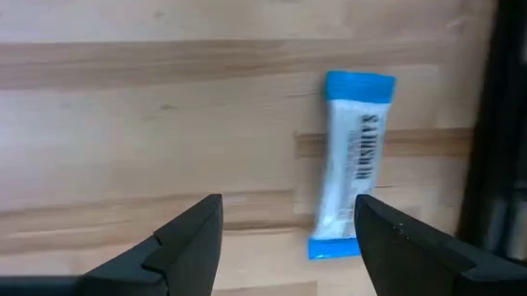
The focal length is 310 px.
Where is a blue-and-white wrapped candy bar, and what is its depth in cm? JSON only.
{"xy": [351, 166], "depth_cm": 14.8}
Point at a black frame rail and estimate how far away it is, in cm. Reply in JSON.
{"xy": [512, 133], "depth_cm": 14.2}
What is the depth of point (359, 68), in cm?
14.5
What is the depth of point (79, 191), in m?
0.150
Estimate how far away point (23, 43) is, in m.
0.129
